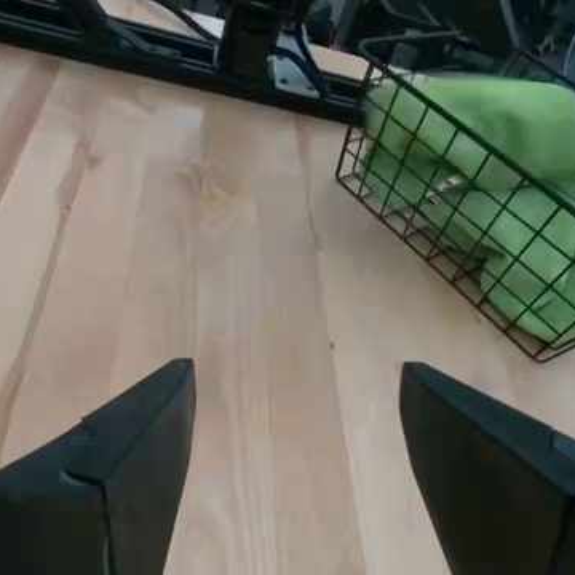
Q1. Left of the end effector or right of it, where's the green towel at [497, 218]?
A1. right

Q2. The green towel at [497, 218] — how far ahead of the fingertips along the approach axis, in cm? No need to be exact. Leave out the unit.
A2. 29

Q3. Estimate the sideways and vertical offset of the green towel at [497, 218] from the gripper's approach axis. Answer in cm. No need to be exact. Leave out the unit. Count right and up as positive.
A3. [17, -3]

